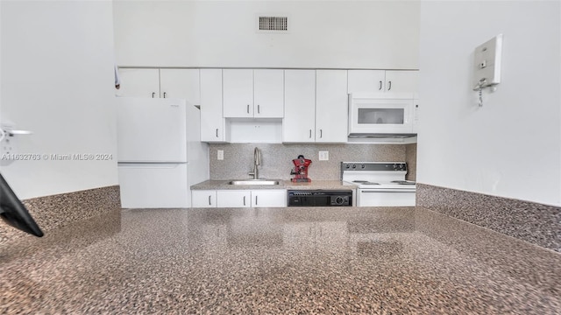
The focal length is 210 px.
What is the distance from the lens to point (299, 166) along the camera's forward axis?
7.78ft

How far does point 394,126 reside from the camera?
2150mm

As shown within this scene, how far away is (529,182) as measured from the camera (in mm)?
527

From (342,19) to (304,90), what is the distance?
86 cm

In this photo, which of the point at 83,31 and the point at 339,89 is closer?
the point at 83,31

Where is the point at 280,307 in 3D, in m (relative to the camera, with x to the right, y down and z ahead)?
(0.00, 0.21, 0.29)

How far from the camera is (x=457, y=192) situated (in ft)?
2.37

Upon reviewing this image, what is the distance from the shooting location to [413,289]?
34 centimetres

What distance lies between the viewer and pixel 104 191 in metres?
0.78

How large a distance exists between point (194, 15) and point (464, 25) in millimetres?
2366

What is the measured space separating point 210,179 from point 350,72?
1973mm

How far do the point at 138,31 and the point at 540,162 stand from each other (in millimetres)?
2984

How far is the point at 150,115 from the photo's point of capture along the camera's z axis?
1791mm

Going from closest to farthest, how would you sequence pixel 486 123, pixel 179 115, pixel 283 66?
pixel 486 123, pixel 179 115, pixel 283 66

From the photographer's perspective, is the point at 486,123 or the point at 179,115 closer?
the point at 486,123

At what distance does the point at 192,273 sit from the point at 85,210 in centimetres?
60

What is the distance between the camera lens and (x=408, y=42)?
2.22 meters

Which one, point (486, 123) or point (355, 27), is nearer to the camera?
point (486, 123)

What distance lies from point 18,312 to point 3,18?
27.8 inches

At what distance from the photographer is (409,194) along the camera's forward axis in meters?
2.01

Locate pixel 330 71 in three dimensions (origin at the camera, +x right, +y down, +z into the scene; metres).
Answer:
(0.53, -0.92, 2.22)

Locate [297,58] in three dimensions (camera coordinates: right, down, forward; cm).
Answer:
(18, -106, 223)

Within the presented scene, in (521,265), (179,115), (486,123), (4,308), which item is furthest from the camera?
(179,115)
